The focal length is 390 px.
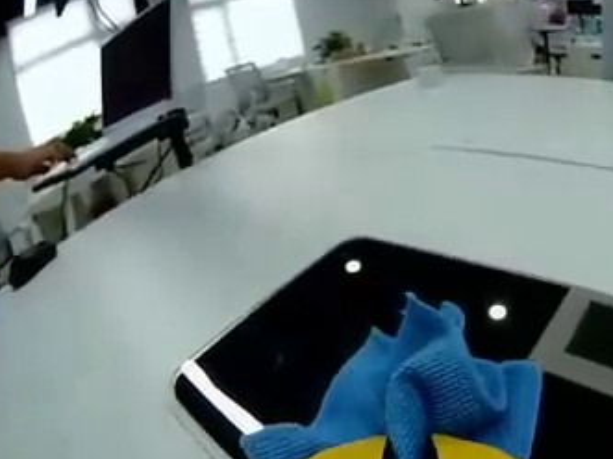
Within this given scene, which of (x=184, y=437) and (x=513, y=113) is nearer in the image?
(x=184, y=437)

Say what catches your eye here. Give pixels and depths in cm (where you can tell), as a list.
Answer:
- white bench (610, 210): 21.9 cm
- crumpled blue cleaning cloth (415, 404): 10.5 cm
- dark mirror (387, 367)

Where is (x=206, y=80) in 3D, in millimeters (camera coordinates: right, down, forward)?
(-1356, -1914, 4693)

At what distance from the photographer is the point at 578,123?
1.331 ft

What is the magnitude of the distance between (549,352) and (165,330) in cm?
23.1

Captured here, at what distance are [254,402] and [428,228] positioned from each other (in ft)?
0.56

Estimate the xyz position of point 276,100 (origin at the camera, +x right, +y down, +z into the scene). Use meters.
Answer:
(-0.372, -1.431, 4.201)

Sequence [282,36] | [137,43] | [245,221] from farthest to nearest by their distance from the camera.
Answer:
[282,36], [137,43], [245,221]

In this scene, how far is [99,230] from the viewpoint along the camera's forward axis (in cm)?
54.8

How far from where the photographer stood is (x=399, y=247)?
9.64 inches

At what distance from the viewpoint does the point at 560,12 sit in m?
2.13

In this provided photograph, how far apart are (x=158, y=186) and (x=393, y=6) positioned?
6.94m

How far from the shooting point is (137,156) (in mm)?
1173

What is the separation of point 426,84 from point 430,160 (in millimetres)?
571

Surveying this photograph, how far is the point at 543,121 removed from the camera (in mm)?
442

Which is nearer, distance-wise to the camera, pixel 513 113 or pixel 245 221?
pixel 245 221

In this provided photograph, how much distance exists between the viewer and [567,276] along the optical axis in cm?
17.7

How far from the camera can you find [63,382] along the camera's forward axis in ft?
0.76
